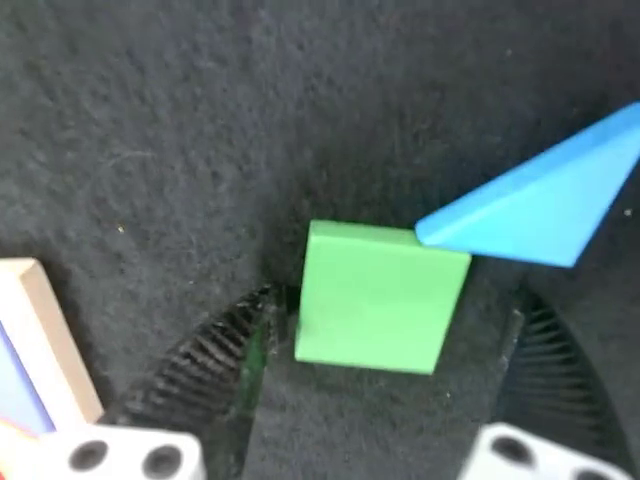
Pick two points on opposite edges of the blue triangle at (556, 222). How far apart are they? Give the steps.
Actual span ≈ 2.4 cm
Opposite edges: (524, 163), (576, 258)
Span in the image = √((576 − 524)² + (258 − 163)²) = 108 px
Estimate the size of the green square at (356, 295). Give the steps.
Actual span ≈ 3.5 cm
Opposite edges: (302, 289), (454, 307)
Span in the image = √((454 − 302)² + (307 − 289)²) = 153 px
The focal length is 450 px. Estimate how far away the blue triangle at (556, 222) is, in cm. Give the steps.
Depth = focal length × actual span / span in the image = 450 × 2.4 / 108 = 10.0 cm
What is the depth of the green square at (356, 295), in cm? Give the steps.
Depth = focal length × actual span / span in the image = 450 × 3.5 / 153 = 10.3 cm
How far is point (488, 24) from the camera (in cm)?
8.6
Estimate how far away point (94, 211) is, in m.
0.11
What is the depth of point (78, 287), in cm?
11.8
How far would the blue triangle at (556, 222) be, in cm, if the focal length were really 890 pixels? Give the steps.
Depth = focal length × actual span / span in the image = 890 × 2.4 / 108 = 19.8 cm
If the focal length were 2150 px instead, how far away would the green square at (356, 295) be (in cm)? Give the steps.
Depth = focal length × actual span / span in the image = 2150 × 3.5 / 153 = 49.2 cm
